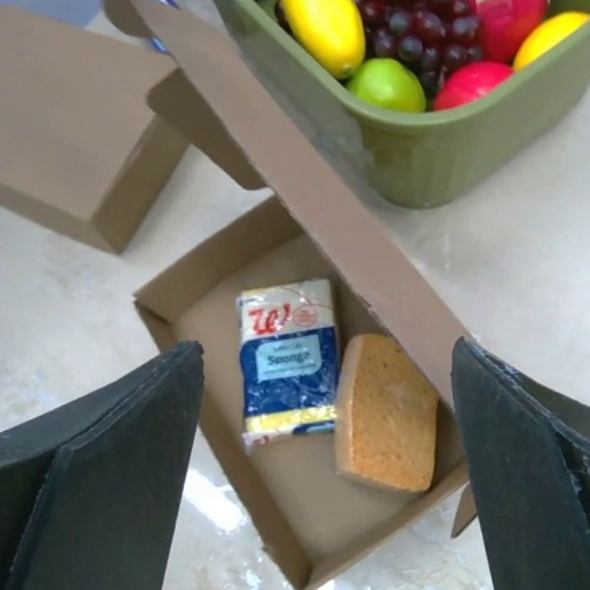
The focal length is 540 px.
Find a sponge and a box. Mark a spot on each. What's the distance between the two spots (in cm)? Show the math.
Sponge: pixel (387, 401), depth ≈ 39.5 cm
Box: pixel (36, 121), depth ≈ 51.7 cm
Offset in the image plane ≈ 40.7 cm
Depth offset = 51.7 - 39.5 = 12.2 cm
Total distance = √(offset in the image plane² + depth offset²) = √(40.7² + 12.2²) = 42.5 cm
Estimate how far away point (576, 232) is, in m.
0.47
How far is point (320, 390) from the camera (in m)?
0.42
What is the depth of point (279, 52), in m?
0.42
